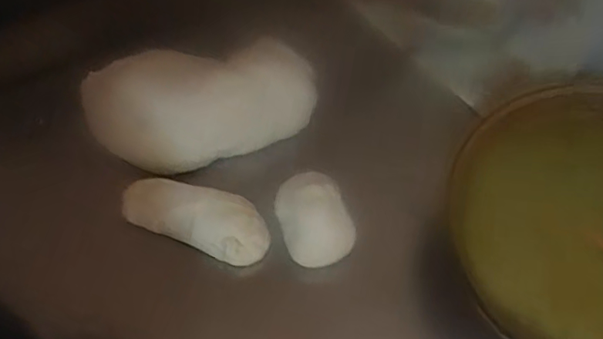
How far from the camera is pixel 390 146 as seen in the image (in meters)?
0.595

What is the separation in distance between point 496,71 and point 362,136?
16.7cm

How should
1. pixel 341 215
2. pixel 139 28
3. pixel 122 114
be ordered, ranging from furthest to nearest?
pixel 139 28, pixel 122 114, pixel 341 215

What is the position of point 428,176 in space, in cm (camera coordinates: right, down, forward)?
(12.7, 0.7, 55.2)

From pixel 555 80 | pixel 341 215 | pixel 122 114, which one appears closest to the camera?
pixel 341 215

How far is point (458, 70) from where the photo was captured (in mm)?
627

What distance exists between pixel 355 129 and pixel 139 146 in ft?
0.776

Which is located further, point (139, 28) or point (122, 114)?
point (139, 28)

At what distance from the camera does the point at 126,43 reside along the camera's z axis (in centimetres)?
71.3

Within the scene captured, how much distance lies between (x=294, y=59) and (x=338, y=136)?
116 mm

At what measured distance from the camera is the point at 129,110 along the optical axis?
20.16 inches

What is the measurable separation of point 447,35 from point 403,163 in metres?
0.158

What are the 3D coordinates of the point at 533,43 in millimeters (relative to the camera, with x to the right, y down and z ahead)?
(246, -134, 587)

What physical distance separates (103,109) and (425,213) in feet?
1.073

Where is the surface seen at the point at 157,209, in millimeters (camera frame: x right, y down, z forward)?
(-125, 35, 482)

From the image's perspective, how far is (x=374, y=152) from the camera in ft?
1.955

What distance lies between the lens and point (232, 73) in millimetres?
519

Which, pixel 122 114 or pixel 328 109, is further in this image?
pixel 328 109

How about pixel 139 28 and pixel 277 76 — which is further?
pixel 139 28

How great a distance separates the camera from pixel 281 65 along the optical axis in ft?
1.762

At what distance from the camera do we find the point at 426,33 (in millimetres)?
629

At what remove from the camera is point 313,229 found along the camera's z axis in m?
0.448

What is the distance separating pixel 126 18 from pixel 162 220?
0.354 metres
